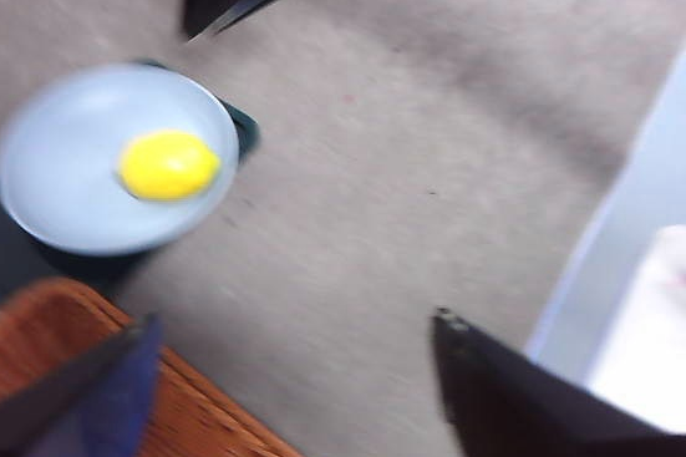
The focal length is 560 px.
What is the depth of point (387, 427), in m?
0.40
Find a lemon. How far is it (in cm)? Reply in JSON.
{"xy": [169, 164], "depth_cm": 45.1}
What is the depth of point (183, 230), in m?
0.49
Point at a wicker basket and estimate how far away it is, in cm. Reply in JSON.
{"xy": [28, 370], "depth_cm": 39.4}
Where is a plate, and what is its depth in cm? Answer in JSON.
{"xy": [57, 191], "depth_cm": 49.9}
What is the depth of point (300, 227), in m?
0.49
